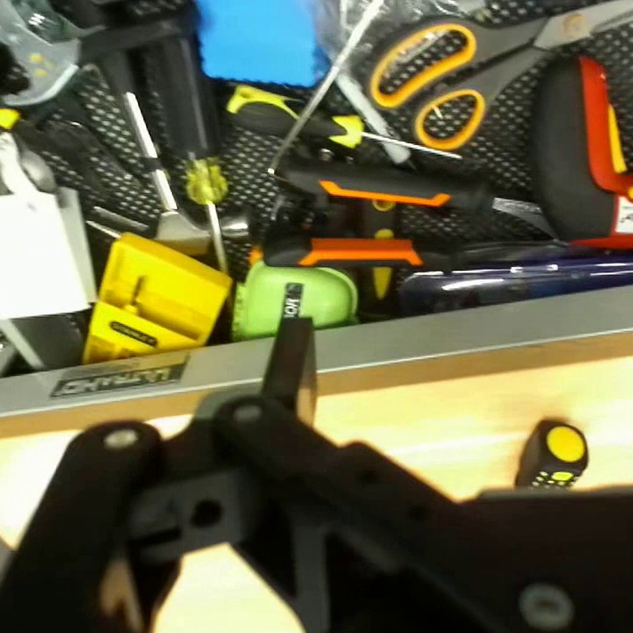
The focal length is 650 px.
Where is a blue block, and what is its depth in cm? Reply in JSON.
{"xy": [257, 32], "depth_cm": 35.9}
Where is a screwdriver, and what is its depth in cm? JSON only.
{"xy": [261, 112], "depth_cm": 39.9}
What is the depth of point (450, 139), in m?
0.430
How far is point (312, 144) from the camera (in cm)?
41.9
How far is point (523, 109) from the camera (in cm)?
42.7
